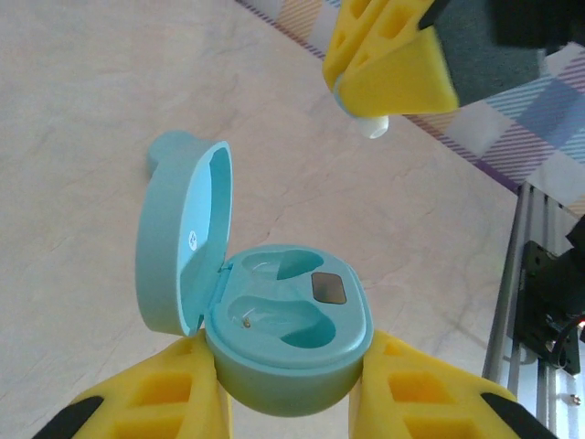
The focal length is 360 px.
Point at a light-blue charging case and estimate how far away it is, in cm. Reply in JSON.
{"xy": [283, 310], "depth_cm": 8.7}
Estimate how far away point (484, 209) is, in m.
0.544
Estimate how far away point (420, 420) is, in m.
0.055
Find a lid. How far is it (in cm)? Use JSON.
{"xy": [165, 276], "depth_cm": 6.0}
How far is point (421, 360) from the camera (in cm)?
7.1
